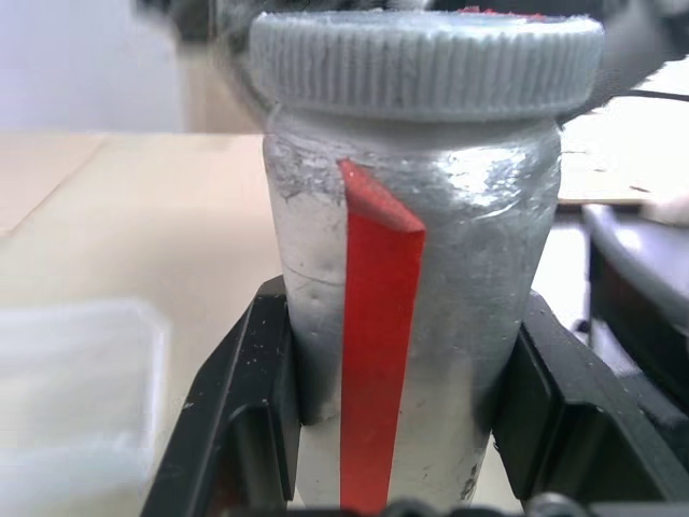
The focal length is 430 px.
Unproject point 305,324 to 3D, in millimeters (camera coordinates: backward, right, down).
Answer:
(-67, -7, 10)

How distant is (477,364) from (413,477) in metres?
0.028

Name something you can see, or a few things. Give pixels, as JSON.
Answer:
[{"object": "clear box", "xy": [75, 400]}]

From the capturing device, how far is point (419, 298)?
0.187 ft

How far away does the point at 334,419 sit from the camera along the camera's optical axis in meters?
0.074

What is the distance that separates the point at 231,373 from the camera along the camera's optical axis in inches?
2.48

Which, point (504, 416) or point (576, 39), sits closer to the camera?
point (576, 39)

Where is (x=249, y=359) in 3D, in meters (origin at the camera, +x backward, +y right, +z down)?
(-0.065, -0.015, 0.015)

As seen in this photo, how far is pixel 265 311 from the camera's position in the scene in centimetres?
7.4

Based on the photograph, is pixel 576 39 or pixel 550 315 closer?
pixel 576 39

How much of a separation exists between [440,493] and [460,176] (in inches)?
2.51

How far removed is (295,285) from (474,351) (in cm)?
2.9

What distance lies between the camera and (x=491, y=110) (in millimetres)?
52

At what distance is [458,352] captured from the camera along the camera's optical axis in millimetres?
62

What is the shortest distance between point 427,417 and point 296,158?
46 millimetres

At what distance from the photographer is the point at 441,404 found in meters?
0.067

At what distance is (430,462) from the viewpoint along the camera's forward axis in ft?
0.248
